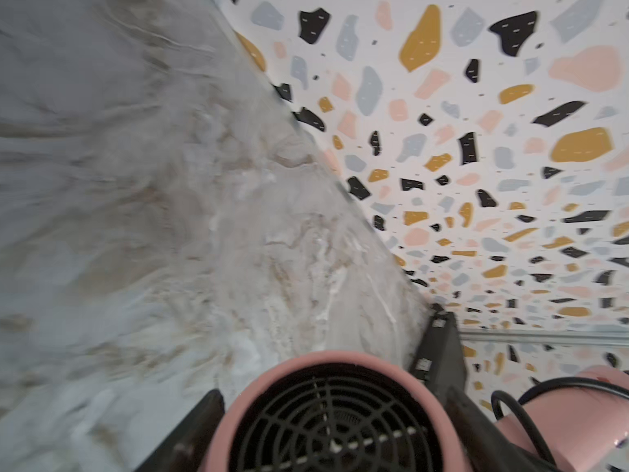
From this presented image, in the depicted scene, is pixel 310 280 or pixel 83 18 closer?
pixel 83 18

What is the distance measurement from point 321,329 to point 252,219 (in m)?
0.176

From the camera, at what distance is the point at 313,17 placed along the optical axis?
31.1 centimetres

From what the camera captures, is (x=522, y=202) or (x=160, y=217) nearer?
(x=160, y=217)

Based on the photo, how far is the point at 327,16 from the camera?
30.6cm

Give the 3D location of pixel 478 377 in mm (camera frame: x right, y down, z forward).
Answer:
(500, 403, 781)

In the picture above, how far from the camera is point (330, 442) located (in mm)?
67

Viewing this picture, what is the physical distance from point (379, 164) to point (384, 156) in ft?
0.053

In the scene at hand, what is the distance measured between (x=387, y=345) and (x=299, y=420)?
0.515m

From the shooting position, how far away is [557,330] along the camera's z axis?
2.302 ft

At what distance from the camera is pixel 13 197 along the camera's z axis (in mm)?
184

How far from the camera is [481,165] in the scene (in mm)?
389

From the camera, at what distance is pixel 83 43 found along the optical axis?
224 mm

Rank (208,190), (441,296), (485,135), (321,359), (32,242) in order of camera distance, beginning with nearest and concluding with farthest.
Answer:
(321,359) < (32,242) < (208,190) < (485,135) < (441,296)

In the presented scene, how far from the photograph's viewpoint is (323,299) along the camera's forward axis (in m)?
0.399

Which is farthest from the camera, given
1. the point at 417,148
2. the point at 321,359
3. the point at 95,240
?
the point at 417,148

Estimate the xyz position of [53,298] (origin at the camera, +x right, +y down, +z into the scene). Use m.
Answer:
(-0.168, 0.038, 0.190)

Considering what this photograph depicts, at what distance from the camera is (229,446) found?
0.209 feet

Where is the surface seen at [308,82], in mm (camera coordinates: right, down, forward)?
(-6, -187, 369)

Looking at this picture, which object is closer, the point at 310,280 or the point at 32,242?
the point at 32,242

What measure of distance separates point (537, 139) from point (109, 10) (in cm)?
46.5

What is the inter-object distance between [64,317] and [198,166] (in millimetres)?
152
